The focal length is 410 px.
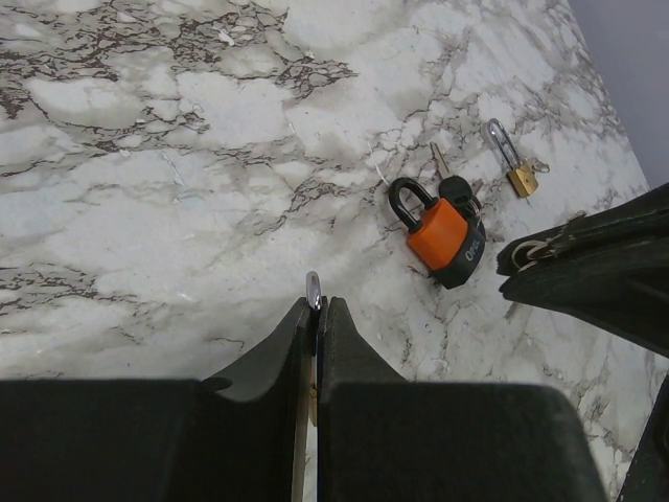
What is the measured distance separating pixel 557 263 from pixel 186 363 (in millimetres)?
143

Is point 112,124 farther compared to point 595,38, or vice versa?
point 595,38

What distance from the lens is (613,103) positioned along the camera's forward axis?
647 millimetres

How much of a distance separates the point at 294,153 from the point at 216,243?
2.78 inches

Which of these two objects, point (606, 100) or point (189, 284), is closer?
point (189, 284)

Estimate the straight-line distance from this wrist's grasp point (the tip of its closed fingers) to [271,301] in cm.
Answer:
4.8

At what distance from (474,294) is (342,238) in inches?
4.53

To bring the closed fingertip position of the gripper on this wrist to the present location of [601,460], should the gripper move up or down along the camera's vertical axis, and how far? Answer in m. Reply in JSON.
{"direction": "down", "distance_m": 0.147}

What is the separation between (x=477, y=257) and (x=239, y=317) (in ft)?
0.501

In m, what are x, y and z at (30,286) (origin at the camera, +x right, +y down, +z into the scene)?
(-0.105, 0.010, 0.138)

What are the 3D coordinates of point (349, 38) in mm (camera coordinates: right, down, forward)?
(8, -149, 278)

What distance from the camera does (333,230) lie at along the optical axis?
225 mm

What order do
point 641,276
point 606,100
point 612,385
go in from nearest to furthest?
point 641,276 < point 612,385 < point 606,100

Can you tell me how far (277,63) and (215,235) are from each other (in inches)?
4.49

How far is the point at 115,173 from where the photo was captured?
16.4 cm

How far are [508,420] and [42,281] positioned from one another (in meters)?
0.159

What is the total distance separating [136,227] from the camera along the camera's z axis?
0.536 ft

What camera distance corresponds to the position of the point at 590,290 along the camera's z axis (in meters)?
0.141

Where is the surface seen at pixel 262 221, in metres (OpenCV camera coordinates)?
(-0.037, -0.017, 0.199)

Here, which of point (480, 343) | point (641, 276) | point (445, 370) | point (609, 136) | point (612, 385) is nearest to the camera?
point (641, 276)

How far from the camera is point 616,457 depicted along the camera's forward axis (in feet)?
1.126

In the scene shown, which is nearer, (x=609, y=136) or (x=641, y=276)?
(x=641, y=276)

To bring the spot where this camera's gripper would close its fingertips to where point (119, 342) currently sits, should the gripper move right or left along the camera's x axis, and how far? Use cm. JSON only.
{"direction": "left", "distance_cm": 7.3}

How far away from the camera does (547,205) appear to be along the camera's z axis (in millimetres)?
392

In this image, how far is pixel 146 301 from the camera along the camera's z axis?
0.158 meters

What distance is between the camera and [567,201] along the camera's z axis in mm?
421

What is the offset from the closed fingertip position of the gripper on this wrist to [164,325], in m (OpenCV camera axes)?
(-0.061, 0.009, 0.011)
